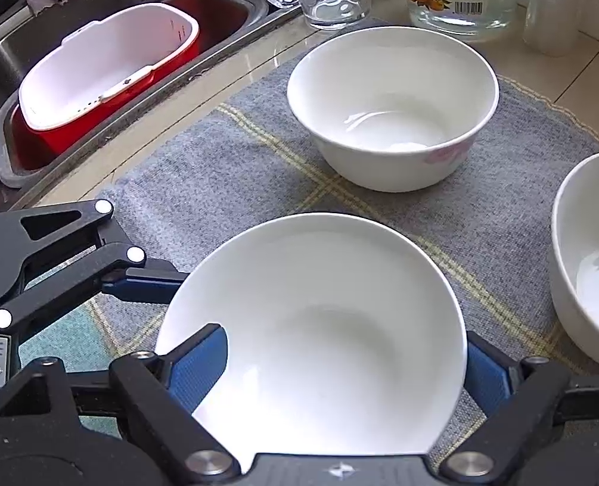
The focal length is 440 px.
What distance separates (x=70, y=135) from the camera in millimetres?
357

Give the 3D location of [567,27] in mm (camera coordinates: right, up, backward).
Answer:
(208, 171, -273)

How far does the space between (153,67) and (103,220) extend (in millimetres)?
243

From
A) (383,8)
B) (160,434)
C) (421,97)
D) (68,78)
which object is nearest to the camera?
(160,434)

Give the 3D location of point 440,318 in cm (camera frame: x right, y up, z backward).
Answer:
(4.3, -2.3, -12.9)

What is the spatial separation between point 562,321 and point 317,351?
10.7 centimetres

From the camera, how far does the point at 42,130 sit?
35.3cm

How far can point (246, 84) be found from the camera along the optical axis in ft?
1.081

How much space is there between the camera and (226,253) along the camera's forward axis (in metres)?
0.157

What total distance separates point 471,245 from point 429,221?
26 mm

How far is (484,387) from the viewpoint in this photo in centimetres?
10.5

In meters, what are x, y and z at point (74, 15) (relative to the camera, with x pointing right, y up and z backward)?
(-0.453, 0.438, -0.709)

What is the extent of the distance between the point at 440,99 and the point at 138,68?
40.7 cm

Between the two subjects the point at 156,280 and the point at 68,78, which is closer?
the point at 156,280

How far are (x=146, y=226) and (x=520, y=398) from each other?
229 mm

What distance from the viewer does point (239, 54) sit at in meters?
0.358

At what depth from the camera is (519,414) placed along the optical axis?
0.067 m

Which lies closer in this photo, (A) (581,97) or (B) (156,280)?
(B) (156,280)

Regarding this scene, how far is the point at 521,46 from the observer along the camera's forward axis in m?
0.304

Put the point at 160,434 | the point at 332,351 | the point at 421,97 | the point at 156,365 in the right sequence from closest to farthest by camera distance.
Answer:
the point at 160,434 → the point at 156,365 → the point at 332,351 → the point at 421,97

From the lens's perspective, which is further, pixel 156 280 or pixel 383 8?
pixel 383 8

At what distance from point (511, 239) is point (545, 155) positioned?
0.068 meters

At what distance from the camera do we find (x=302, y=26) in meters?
0.366
